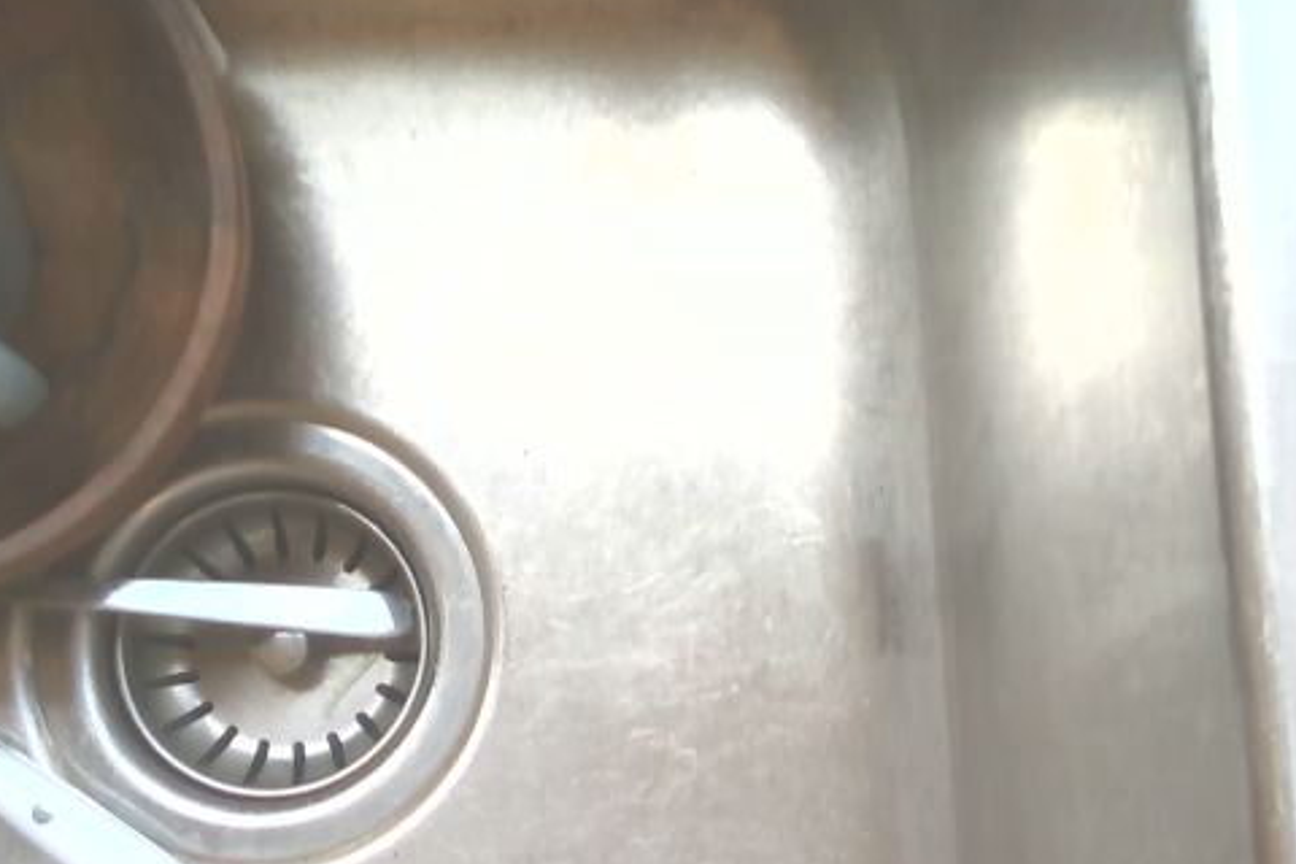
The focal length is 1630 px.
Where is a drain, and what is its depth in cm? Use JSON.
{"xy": [257, 716], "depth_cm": 40.8}
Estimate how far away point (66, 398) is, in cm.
39.6
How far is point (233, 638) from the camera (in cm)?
40.9
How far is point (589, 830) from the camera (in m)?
0.402
